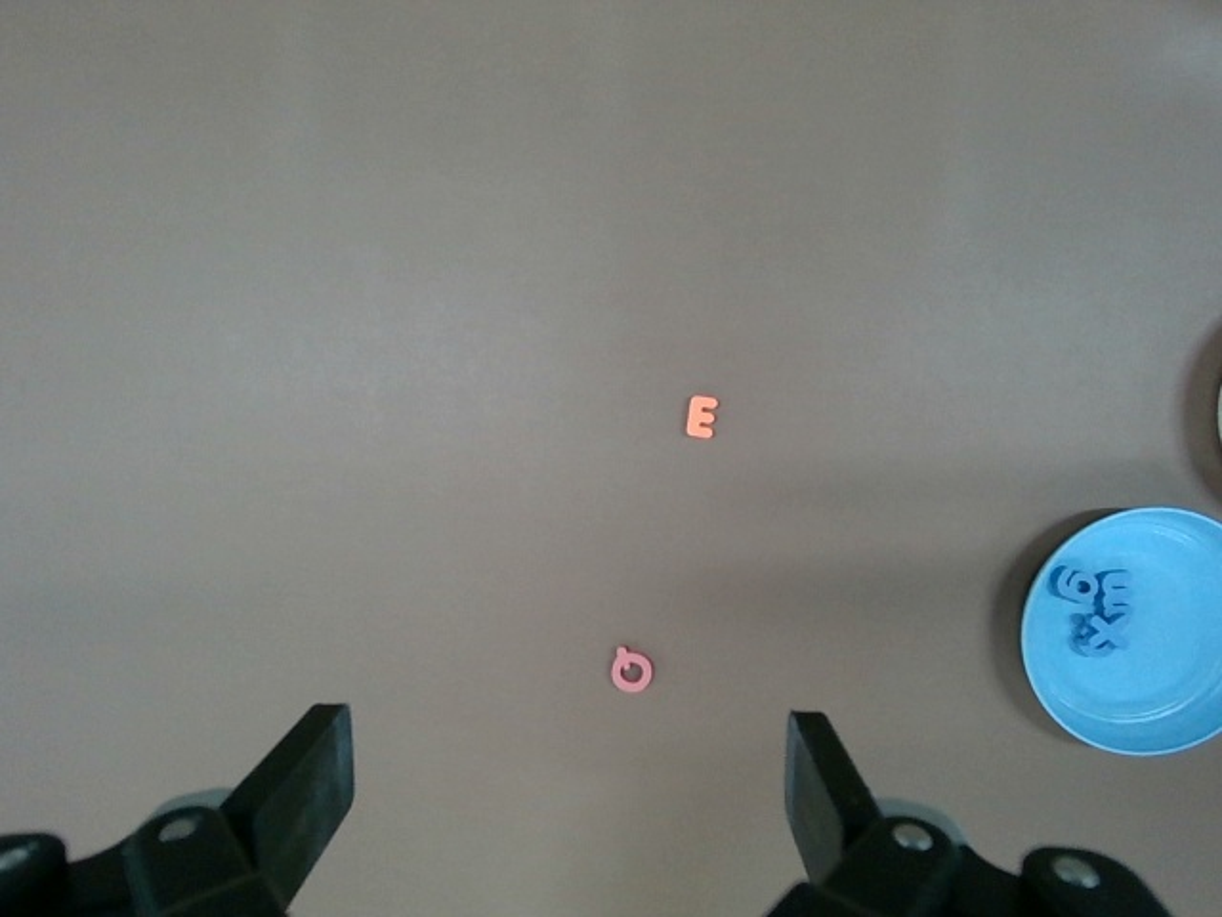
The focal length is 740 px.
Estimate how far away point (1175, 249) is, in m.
0.574
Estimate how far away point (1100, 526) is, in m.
0.578
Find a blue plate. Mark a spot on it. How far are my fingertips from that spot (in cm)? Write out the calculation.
Where the fingertips would meet: at (570, 746), depth: about 16.4 cm
Blue plate: at (1146, 698), depth: about 59.6 cm
Ahead = object depth - fingertip depth = 59.6 - 16.4 = 43.2 cm
Right of the fingertips: about 44.1 cm
Down from the fingertips: about 12.6 cm
Straight-line distance = sqrt(ahead^2 + right^2 + down^2) = sqrt(43.2^2 + 44.1^2 + 12.6^2) = 63.0 cm
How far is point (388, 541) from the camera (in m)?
0.601
